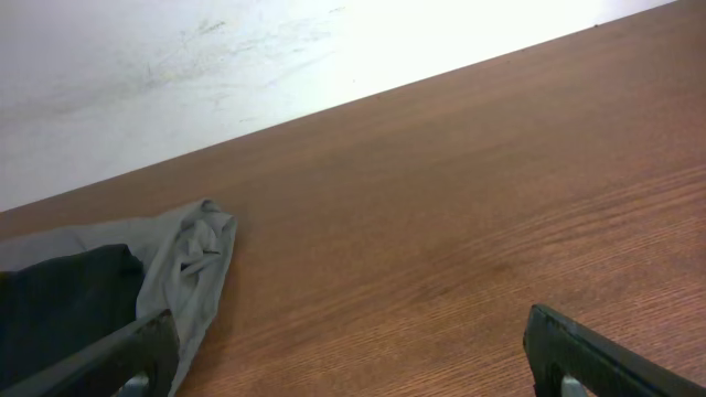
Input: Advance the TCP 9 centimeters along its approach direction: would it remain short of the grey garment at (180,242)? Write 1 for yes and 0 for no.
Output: 1
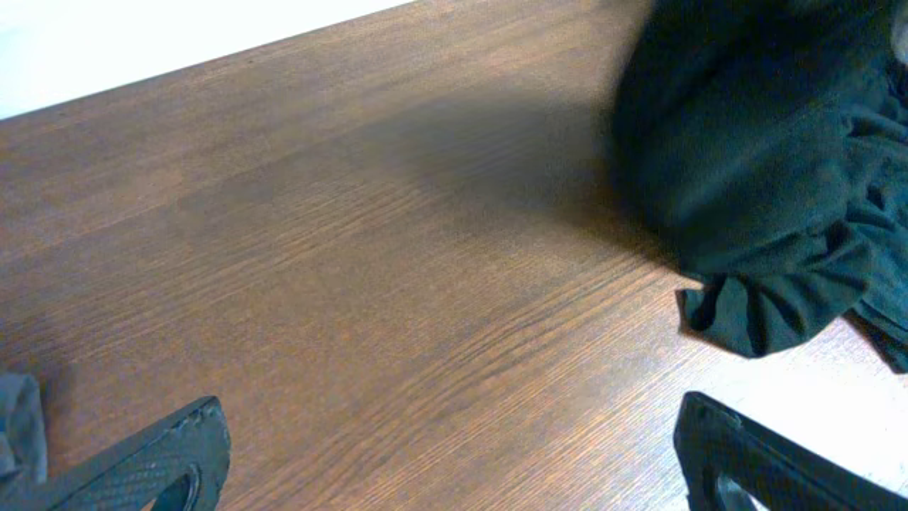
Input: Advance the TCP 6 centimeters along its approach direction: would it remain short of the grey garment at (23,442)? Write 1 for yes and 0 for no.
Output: 1
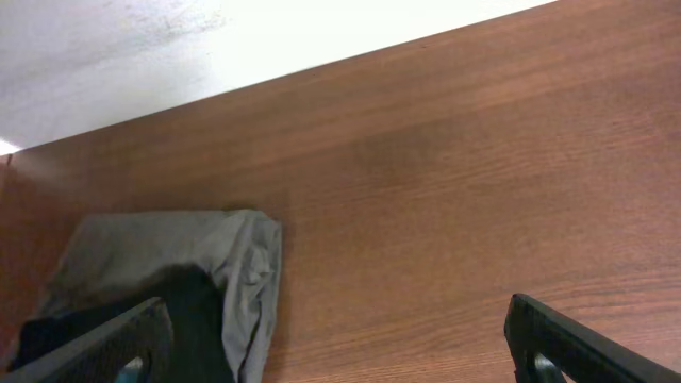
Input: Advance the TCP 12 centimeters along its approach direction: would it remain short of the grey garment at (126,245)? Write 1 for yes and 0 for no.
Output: 1
